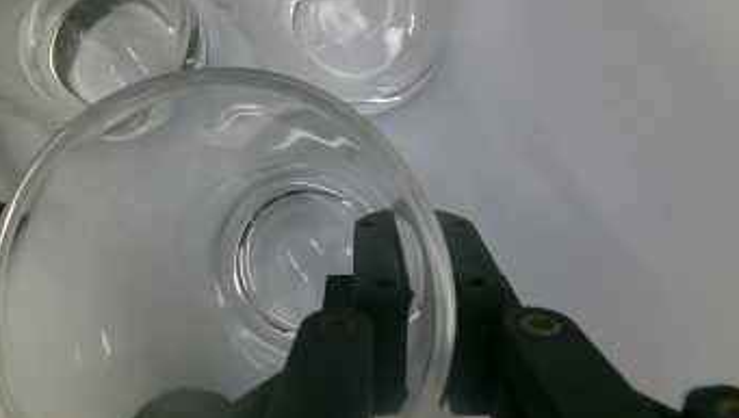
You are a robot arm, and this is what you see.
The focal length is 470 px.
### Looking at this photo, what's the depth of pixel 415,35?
16 centimeters

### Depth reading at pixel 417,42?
16 centimeters

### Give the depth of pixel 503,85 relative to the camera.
16 centimeters

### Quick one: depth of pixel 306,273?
16 centimeters

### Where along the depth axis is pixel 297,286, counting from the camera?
16 centimeters

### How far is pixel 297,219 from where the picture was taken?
16 centimeters

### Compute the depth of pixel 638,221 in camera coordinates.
15 centimeters

